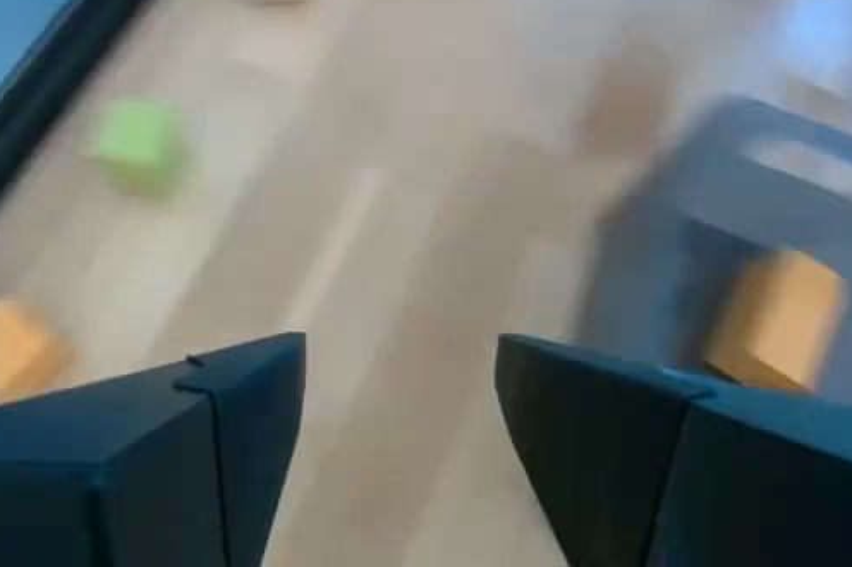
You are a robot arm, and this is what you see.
1. How wide should I open the fingers to get around the loose light green block at pixel (x=141, y=143) in inches? Leave out the unit.
1.8
2. Please estimate how far the loose light green block at pixel (x=141, y=143) lies from the loose orange block at pixel (x=6, y=347). In inches, please. Leave out the unit.
4.1
3. depth of the loose orange block at pixel (x=6, y=347)
In inches, please. Leave out the unit.
8.9
